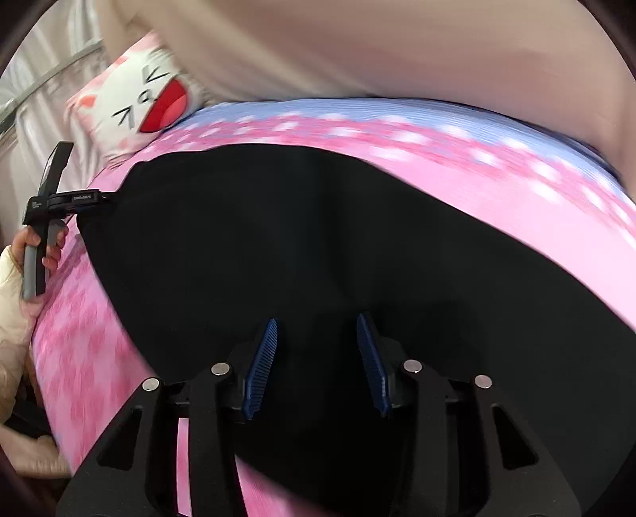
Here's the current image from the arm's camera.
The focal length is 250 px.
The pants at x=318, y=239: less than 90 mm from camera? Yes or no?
no
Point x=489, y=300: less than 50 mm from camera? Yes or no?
no
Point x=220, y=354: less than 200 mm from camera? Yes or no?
yes
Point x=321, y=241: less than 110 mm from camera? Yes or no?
no
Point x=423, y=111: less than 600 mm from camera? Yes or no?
yes
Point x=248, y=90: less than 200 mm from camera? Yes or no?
no
